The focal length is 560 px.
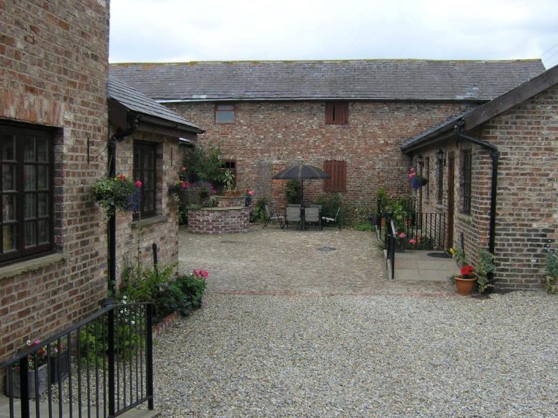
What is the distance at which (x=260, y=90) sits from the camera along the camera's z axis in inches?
907

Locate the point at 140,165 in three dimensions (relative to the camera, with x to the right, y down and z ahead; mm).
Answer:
(-2129, -666, 8594)

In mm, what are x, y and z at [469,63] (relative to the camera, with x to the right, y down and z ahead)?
(8385, -6376, 24736)

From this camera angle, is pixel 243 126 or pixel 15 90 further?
pixel 243 126

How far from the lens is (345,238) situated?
705 inches

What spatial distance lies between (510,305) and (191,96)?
17133 mm

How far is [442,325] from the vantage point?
25.4 feet

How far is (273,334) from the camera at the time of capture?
7.31 metres

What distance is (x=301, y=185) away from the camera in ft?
69.3

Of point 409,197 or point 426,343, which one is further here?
point 409,197

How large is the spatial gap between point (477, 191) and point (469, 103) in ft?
44.5

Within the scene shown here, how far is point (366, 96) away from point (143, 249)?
15.5m

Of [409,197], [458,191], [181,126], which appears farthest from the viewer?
[409,197]

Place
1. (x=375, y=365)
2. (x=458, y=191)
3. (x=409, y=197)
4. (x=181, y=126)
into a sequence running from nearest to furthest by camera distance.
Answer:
(x=375, y=365)
(x=181, y=126)
(x=458, y=191)
(x=409, y=197)

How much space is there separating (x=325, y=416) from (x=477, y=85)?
68.6 ft

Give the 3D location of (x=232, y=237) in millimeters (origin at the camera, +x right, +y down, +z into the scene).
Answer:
(-1507, 922, 18330)

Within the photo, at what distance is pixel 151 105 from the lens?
9.21 meters

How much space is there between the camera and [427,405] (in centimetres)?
507

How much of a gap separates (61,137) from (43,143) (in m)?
0.21

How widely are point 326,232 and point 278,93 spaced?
6356 millimetres

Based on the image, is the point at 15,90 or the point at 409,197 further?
the point at 409,197

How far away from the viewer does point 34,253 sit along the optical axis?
574 cm

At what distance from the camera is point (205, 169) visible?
21274 millimetres
